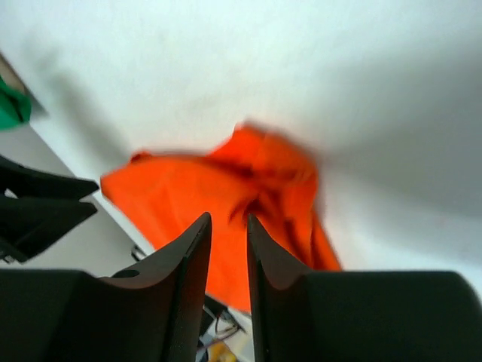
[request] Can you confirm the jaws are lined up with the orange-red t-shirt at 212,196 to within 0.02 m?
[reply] No
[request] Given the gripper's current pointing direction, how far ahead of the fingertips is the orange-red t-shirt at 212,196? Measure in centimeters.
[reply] 4.0 cm
